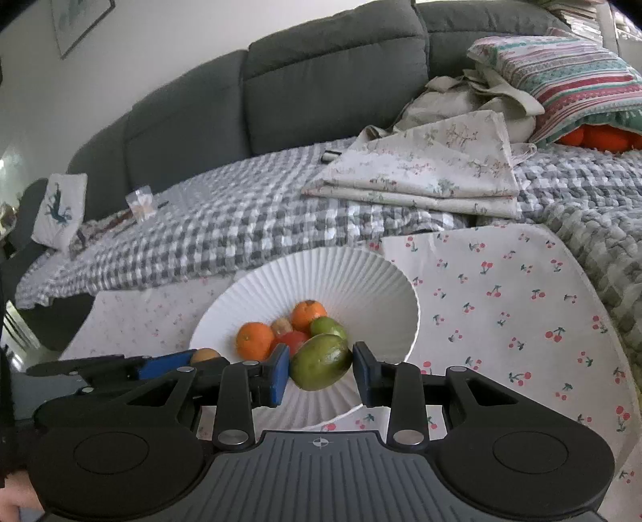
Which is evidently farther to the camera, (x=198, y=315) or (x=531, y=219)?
(x=198, y=315)

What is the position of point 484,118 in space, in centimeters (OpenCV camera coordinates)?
(26.0, -25.3, 37.7)

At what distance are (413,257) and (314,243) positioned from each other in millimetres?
129

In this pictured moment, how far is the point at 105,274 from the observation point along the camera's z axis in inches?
20.46

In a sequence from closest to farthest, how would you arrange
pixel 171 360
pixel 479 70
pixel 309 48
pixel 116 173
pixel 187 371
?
pixel 187 371 → pixel 171 360 → pixel 479 70 → pixel 309 48 → pixel 116 173

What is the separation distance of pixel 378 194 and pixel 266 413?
29.7cm

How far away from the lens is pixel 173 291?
44.4 centimetres

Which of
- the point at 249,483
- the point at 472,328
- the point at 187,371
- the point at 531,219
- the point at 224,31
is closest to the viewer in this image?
the point at 249,483

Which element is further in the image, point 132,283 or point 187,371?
point 132,283

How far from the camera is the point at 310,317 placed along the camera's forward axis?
0.901ft

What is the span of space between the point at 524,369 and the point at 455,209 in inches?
8.66

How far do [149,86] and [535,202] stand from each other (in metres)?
1.472

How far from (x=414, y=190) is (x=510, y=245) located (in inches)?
5.69

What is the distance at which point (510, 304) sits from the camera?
22.8cm

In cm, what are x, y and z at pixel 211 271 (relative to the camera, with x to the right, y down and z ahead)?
(-16.7, -1.0, 43.3)

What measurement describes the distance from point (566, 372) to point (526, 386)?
0.035 metres

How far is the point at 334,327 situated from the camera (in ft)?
0.831

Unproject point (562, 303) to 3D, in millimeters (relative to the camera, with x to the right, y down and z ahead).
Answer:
(205, 22, 194)

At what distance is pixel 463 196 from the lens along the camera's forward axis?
341 mm

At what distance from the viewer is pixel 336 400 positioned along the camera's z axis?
194 mm

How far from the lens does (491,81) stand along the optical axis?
43.2 centimetres

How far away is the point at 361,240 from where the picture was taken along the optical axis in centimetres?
36.2

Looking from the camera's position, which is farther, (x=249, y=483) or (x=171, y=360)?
(x=171, y=360)
